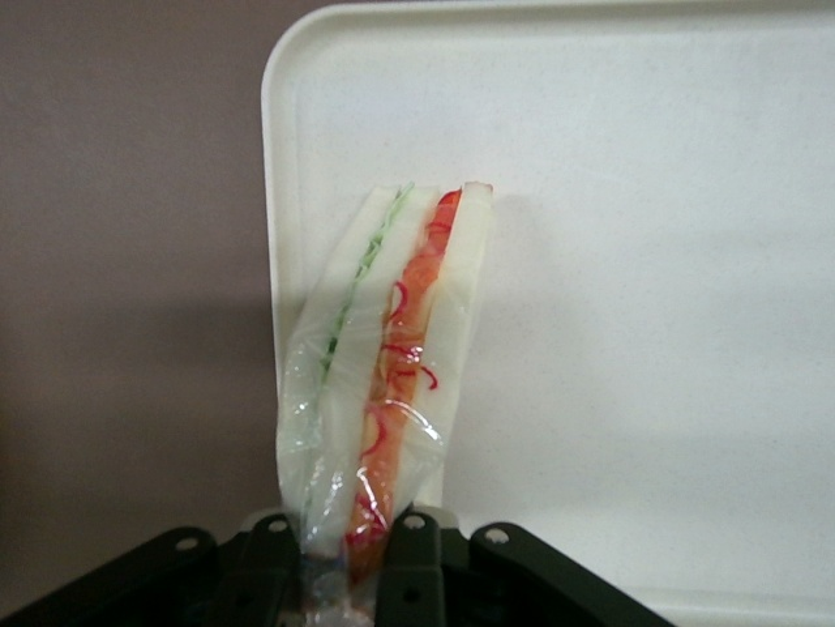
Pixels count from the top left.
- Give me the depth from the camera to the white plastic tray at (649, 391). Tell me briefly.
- Maybe 217 mm.
